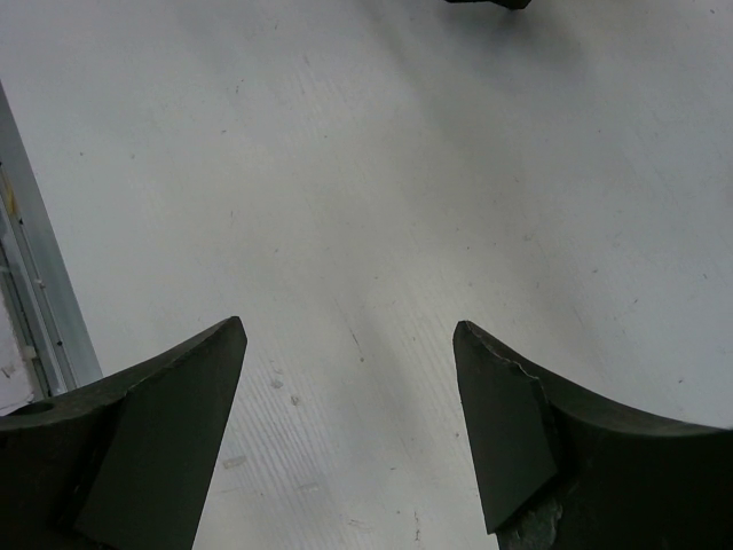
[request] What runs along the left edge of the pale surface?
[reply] A grey metal rail.
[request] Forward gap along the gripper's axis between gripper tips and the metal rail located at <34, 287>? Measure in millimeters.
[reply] about 105 millimeters
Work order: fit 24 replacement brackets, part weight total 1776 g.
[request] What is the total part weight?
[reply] The total part weight is 1776 g.
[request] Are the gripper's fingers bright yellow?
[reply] No, they're black.
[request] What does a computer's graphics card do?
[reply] It processes and produces the images shown on the screen.
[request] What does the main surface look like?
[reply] It is a pale, whitish-grey flat surface with small dark marks and scuffs.
